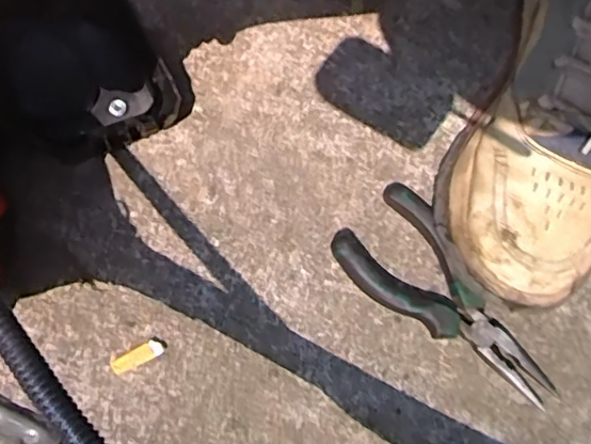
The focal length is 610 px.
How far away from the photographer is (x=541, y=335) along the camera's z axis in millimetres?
368

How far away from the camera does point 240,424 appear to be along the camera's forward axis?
14.12 inches

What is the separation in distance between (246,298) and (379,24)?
21.3 centimetres

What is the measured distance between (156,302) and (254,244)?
2.77 inches

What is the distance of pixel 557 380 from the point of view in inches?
14.18

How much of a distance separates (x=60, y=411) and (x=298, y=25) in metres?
0.31

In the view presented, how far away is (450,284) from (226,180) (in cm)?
15.6

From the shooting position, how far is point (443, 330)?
1.147 feet

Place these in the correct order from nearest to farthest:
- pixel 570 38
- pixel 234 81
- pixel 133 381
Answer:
pixel 570 38 → pixel 133 381 → pixel 234 81

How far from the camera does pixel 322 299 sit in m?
0.38

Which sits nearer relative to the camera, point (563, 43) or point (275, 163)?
point (563, 43)

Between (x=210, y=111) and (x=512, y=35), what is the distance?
0.22 m

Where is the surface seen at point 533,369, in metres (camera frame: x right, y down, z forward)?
(0.140, 0.087, 0.356)

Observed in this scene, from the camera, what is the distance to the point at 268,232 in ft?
1.28

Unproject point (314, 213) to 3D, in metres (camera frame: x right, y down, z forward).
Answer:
(0.012, -0.005, 0.392)

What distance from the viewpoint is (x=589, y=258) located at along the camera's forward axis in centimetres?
33.4

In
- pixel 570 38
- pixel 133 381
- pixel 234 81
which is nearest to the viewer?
pixel 570 38

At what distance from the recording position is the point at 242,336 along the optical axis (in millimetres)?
372

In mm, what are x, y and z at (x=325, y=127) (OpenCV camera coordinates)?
(20, -63, 408)

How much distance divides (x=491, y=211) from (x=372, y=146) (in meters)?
0.10

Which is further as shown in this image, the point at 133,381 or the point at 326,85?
the point at 326,85

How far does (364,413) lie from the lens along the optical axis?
361 millimetres

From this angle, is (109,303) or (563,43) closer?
(563,43)
